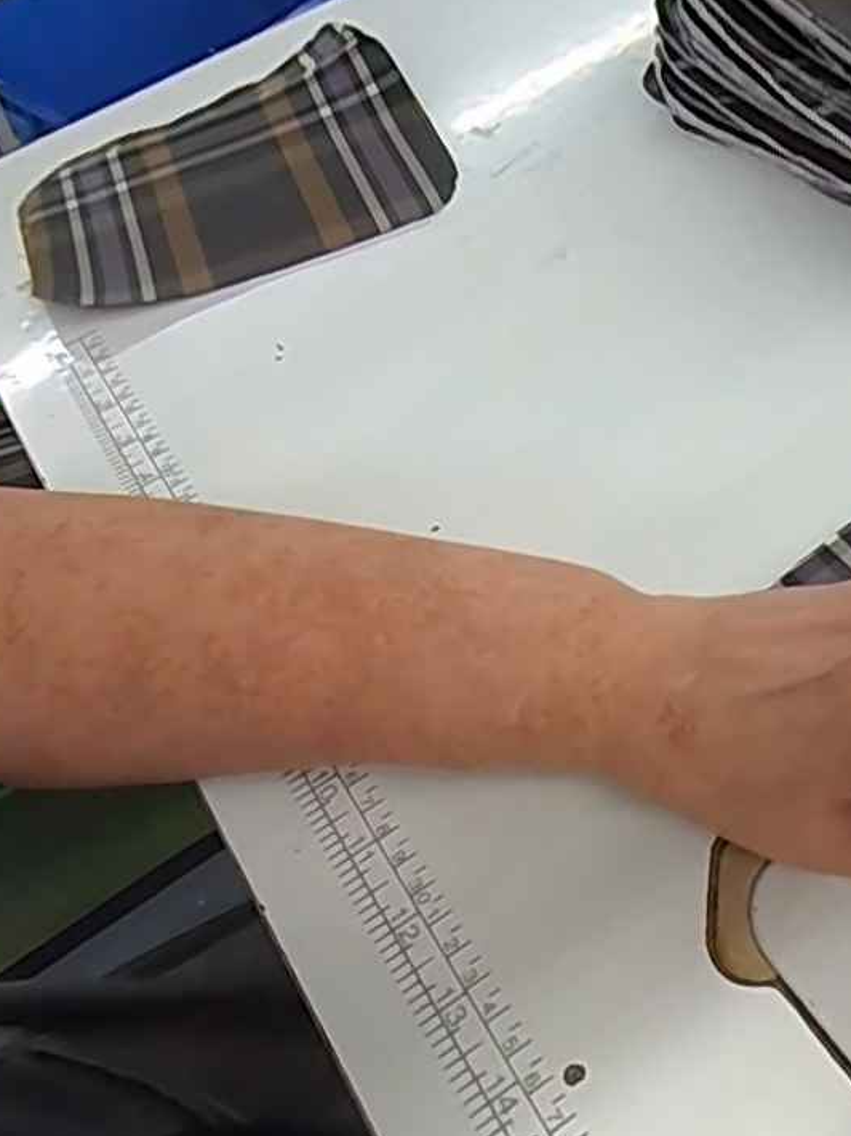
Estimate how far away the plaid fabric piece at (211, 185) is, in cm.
46.8
